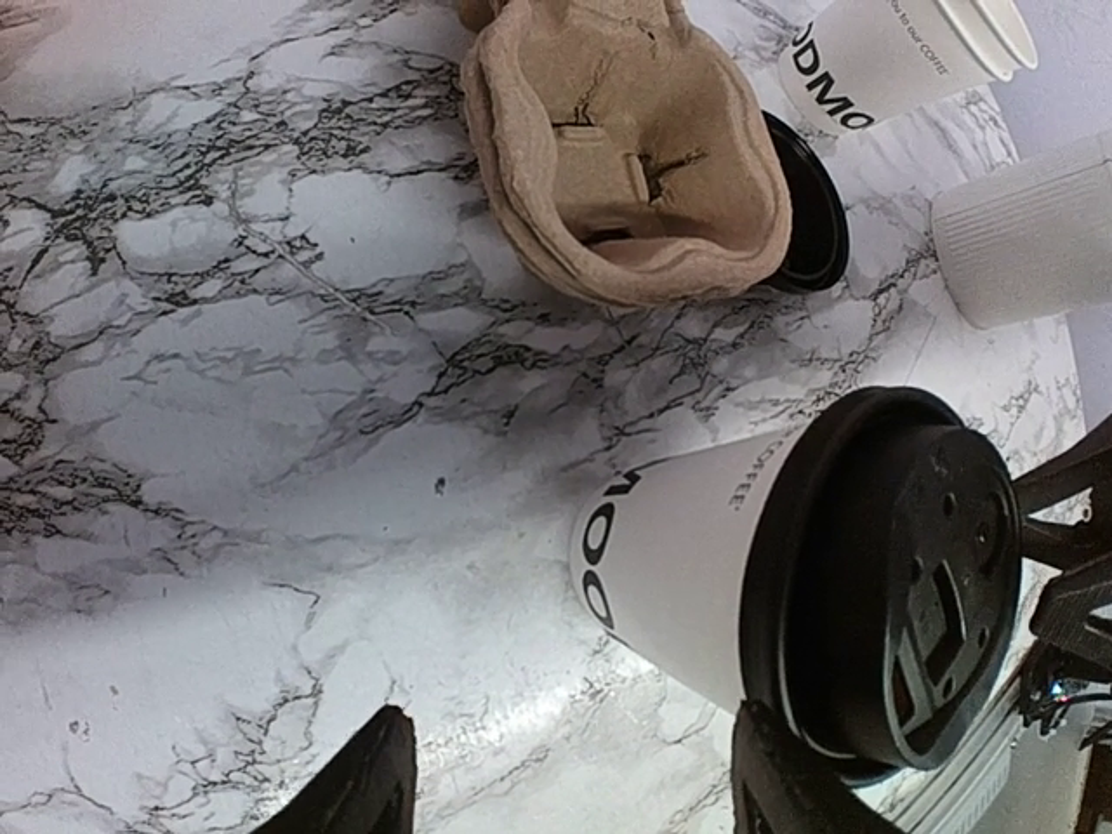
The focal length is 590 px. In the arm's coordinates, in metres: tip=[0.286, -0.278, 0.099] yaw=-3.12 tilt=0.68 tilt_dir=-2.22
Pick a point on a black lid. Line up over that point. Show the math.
Black lid: at (817, 261)
Where the gripper would land: (442, 624)
Error right in the picture ≈ 0.164 m
Error up in the picture ≈ 0.139 m
Picture right, in the arm's axes = (cos(yaw), sin(yaw)) = (cos(-3.12), sin(-3.12)) = (-1.000, -0.022)
Picture up, in the arm's axes = (-sin(yaw), cos(yaw)) = (0.022, -1.000)
Move = error right · picture right + error up · picture up = 0.164 · (-1.000, -0.022) + 0.139 · (0.022, -1.000) = (-0.161, -0.143) m
New position = tip + move = (0.286, -0.278) + (-0.161, -0.143) = (0.125, -0.421) m
Length of the move = √((-0.161)² + (-0.143)²) = 0.215 m
Lined up already (within 0.02 m)? 0.215 ≥ 0.02, so no
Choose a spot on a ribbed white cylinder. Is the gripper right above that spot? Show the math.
Ribbed white cylinder: at (1020, 233)
Where the gripper would land: (442, 624)
Error right in the picture ≈ 0.320 m
Error up in the picture ≈ 0.181 m
Picture right, in the arm's axes = (cos(yaw), sin(yaw)) = (cos(-3.12), sin(-3.12)) = (-1.000, -0.022)
Picture up, in the arm's axes = (-sin(yaw), cos(yaw)) = (0.022, -1.000)
Move = error right · picture right + error up · picture up = 0.320 · (-1.000, -0.022) + 0.181 · (0.022, -1.000) = (-0.316, -0.188) m
New position = tip + move = (0.286, -0.278) + (-0.316, -0.188) = (-0.030, -0.466) m
Length of the move = √((-0.316)² + (-0.188)²) = 0.368 m
Lined up (within 0.02 m)? 0.368 ≥ 0.02, so no
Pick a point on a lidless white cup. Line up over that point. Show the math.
Lidless white cup: at (866, 61)
Where the gripper would land: (442, 624)
Error right in the picture ≈ 0.182 m
Error up in the picture ≈ 0.239 m
Picture right, in the arm's axes = (cos(yaw), sin(yaw)) = (cos(-3.12), sin(-3.12)) = (-1.000, -0.022)
Picture up, in the arm's axes = (-sin(yaw), cos(yaw)) = (0.022, -1.000)
Move = error right · picture right + error up · picture up = 0.182 · (-1.000, -0.022) + 0.239 · (0.022, -1.000) = (-0.177, -0.243) m
New position = tip + move = (0.286, -0.278) + (-0.177, -0.243) = (0.109, -0.521) m
Length of the move = √((-0.177)² + (-0.243)²) = 0.301 m
Lined up already (within 0.02 m)? 0.301 ≥ 0.02, so no
